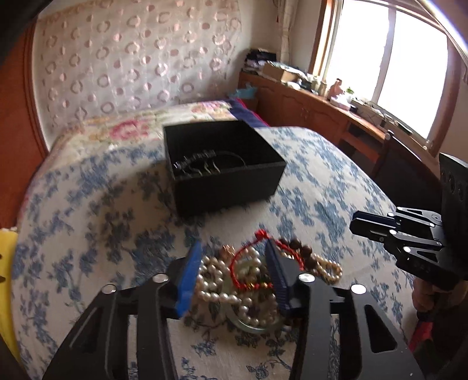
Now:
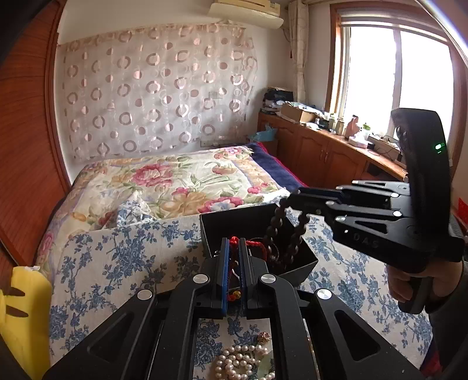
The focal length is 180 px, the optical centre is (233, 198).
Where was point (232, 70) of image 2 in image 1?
[215, 30]
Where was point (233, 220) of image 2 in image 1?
[198, 133]
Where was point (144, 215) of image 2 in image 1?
hidden
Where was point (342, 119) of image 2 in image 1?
[325, 81]
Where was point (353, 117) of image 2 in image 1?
[337, 80]
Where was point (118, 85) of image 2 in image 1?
[97, 49]
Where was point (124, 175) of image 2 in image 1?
[100, 132]
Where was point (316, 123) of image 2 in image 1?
[298, 83]
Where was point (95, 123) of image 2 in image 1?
[73, 89]
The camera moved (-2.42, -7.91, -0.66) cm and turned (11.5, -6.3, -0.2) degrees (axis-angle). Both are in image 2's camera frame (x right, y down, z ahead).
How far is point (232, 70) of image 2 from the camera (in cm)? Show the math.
In image 1: (215, 30)
Lens distortion: too large to triangulate
Depth by eye ≈ 167.0 cm
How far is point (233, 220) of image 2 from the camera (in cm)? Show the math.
In image 1: (198, 133)
Lens distortion: too large to triangulate
Depth by eye ≈ 27.9 cm
